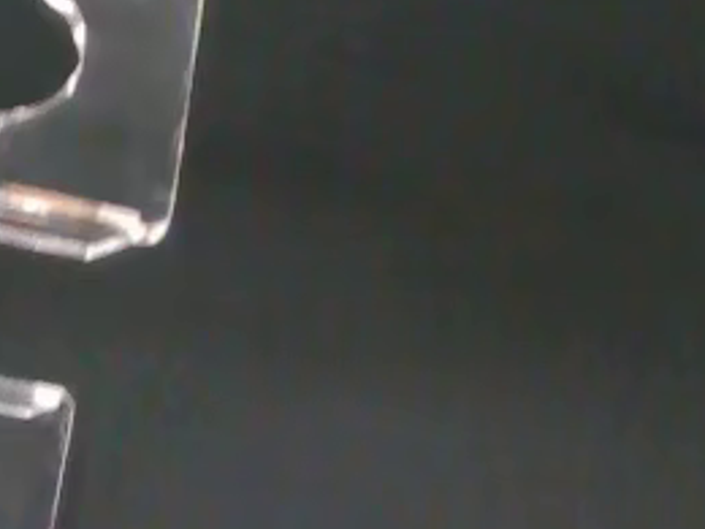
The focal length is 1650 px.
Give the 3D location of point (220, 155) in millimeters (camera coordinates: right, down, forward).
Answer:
(-44, -36, 551)

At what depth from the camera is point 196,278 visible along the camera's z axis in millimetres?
517

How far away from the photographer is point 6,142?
0.286 m

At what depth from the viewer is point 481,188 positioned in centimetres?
57.8

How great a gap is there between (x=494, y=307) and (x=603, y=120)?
0.110 meters

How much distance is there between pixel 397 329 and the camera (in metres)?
0.528

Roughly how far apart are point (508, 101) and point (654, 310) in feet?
0.323

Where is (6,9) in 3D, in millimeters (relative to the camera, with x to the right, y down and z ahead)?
(-116, -86, 564)

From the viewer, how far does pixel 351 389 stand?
50.9 centimetres

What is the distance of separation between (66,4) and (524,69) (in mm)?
332

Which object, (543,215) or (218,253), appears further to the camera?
(543,215)

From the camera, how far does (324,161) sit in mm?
563

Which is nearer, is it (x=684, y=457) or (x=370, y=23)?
(x=684, y=457)

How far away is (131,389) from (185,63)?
0.194 metres

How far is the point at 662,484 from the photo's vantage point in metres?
0.522

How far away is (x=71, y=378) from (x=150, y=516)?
0.049m

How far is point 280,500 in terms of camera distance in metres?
0.477

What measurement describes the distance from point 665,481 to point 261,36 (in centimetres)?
21.1

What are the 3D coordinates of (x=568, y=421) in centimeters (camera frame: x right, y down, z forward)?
(6.9, 5.0, 52.6)

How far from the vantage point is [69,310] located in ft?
1.628

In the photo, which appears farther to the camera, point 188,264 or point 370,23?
point 370,23
